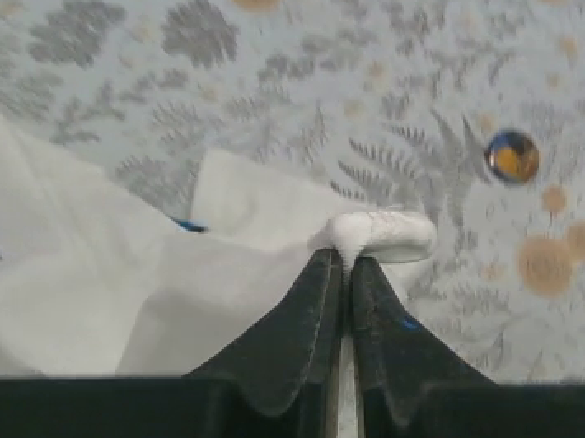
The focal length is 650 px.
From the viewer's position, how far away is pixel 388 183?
18.81 inches

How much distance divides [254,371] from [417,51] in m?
0.473

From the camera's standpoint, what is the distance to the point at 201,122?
0.478 metres

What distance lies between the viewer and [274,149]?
477 mm

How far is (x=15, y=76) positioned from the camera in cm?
47.5

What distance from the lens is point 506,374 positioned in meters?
0.442

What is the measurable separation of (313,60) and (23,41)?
21.4cm

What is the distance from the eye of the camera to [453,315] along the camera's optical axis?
45.2 centimetres

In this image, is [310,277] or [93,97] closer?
[310,277]

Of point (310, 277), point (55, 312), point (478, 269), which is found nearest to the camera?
point (310, 277)

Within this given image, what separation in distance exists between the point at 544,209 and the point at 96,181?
0.327 meters

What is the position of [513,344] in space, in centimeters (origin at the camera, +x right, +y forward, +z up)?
(15.7, 44.9, -8.9)

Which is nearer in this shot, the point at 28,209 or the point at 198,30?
the point at 28,209

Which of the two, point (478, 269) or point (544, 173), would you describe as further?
point (544, 173)

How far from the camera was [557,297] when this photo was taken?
46.4 centimetres

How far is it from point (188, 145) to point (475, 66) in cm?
24.1

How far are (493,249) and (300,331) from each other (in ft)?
1.314

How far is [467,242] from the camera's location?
0.470 m

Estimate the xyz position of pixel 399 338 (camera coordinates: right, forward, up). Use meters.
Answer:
(0.016, 0.094, -0.017)

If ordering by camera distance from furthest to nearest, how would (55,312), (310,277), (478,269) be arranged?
1. (478,269)
2. (55,312)
3. (310,277)

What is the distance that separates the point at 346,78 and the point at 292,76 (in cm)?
4.3

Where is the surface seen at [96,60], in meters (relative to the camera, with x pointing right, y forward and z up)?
(-0.144, 0.486, 0.118)

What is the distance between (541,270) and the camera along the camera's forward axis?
468mm
